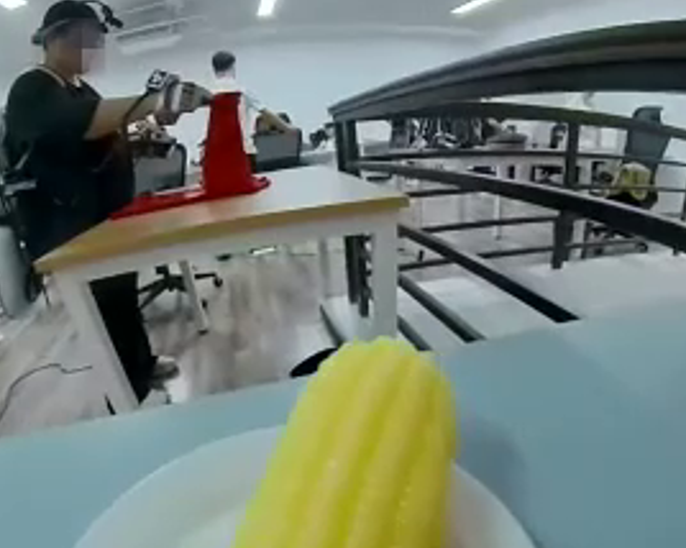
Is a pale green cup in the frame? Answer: Nope
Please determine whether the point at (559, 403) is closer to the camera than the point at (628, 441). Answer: Nope
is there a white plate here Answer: Yep
